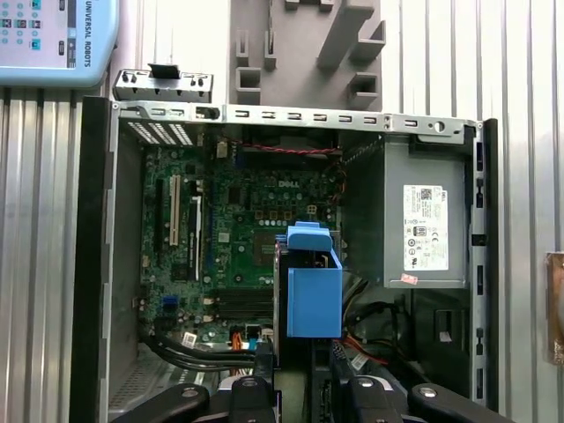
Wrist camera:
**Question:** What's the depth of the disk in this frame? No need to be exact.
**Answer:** 12cm

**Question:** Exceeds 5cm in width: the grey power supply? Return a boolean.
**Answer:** true

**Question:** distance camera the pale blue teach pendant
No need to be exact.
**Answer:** 42cm

